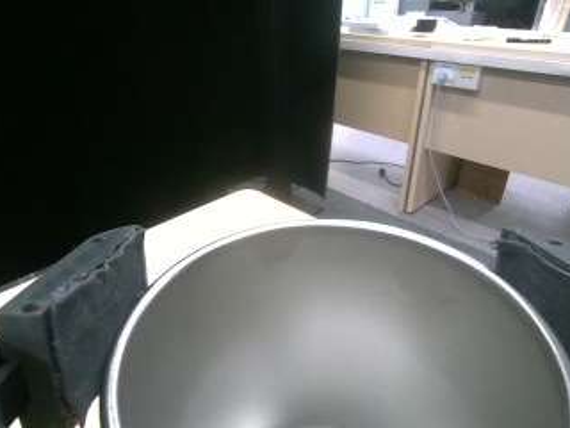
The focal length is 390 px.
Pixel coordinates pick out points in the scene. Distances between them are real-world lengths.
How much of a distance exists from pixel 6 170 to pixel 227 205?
22.00 inches

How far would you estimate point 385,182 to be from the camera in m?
2.08

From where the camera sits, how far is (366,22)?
1676 mm

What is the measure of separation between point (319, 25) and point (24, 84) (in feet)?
2.96

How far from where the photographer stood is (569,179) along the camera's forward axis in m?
1.30

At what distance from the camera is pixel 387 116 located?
66.89 inches

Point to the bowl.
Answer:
(350, 339)

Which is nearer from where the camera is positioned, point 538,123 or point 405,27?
point 538,123

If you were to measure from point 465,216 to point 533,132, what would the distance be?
546mm

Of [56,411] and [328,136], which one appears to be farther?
[328,136]

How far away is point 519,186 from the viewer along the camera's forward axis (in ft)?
6.72

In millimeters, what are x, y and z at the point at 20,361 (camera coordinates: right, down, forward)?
(-42, 23, 60)

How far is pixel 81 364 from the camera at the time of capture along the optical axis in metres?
0.07

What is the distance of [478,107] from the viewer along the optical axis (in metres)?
1.42

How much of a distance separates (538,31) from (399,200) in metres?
0.85

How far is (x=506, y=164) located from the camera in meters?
1.43

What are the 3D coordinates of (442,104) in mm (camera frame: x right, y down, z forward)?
(612, -426, 1507)

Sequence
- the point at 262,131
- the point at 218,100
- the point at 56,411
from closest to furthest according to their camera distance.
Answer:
the point at 56,411
the point at 218,100
the point at 262,131
